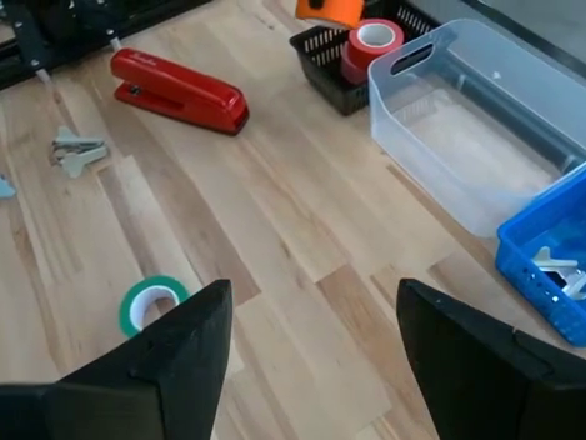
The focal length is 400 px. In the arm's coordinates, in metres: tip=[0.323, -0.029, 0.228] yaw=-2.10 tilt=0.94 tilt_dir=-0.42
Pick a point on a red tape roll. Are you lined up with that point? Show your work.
Red tape roll: at (376, 38)
Where the gripper would land if it went straight down: (341, 416)
Offset right in the image ≈ 0.074 m
Offset up in the image ≈ 0.394 m
Image right, in the arm's axes = (cos(yaw), sin(yaw)) = (cos(-2.10), sin(-2.10)) = (-0.505, -0.863)
Image up, in the arm's axes = (-sin(yaw), cos(yaw)) = (0.863, -0.505)
Move = offset right × image right + offset up × image up = 0.074 × (-0.505, -0.863) + 0.394 × (0.863, -0.505) = (0.303, -0.263) m
New position = tip + move = (0.323, -0.029) + (0.303, -0.263) = (0.626, -0.292) m
Distance to move = √(0.303² + (-0.263)²) = 0.401 m
Lined up (within 0.02 m)? 0.401 ≥ 0.02, so no
